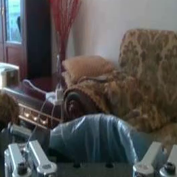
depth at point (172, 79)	1.72 metres
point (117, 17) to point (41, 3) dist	1.00 metres
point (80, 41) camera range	2.62 metres
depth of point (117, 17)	2.29 metres
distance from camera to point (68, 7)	2.54 metres
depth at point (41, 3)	2.68 metres
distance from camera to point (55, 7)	2.45 metres
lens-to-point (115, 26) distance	2.31 metres
